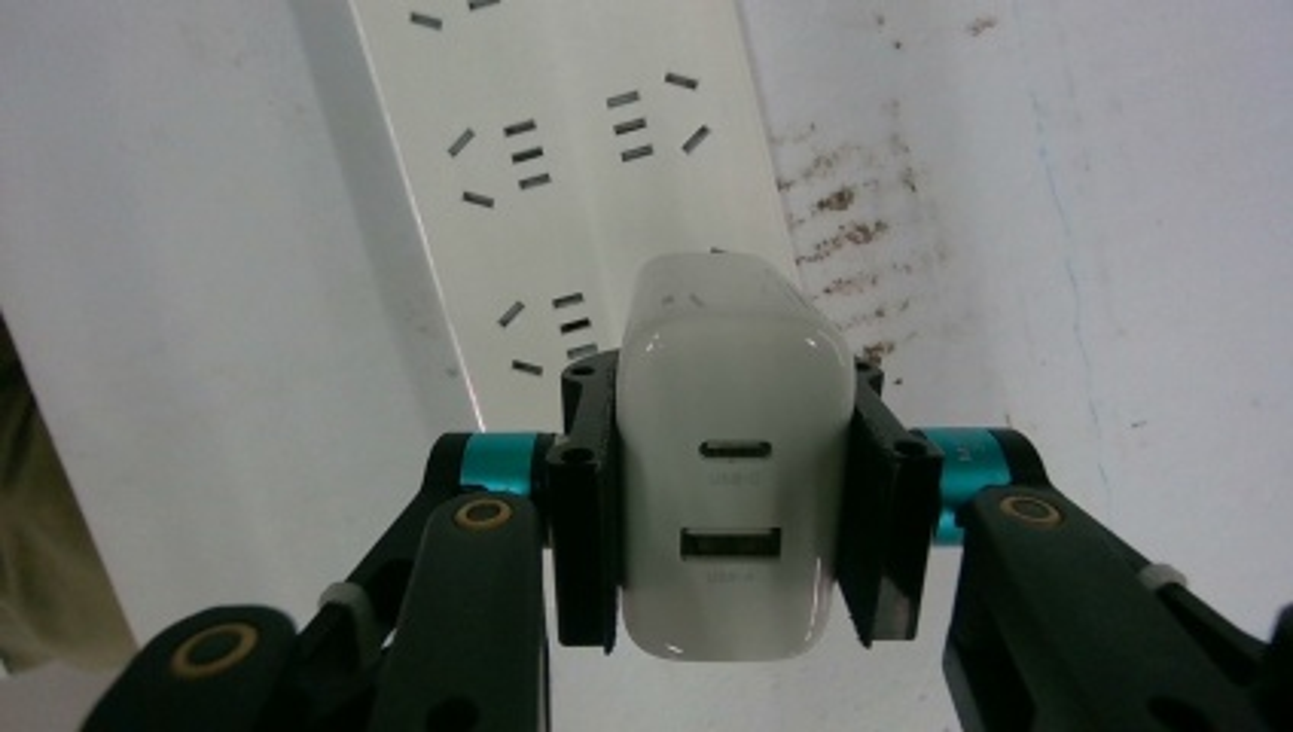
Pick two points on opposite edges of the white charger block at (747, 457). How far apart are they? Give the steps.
Actual size ≈ 2.9 cm
Edges: (623, 457), (846, 457)
Size in pixels = 846 − 623 = 223 px
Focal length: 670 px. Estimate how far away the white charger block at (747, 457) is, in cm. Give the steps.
Depth = focal length × actual size / size in pixels = 670 × 2.9 / 223 = 8.7 cm
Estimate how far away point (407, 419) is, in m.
0.195
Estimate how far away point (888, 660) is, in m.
0.206
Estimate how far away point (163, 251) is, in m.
0.187
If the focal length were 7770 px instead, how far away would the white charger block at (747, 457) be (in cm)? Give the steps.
Depth = focal length × actual size / size in pixels = 7770 × 2.9 / 223 = 101.0 cm
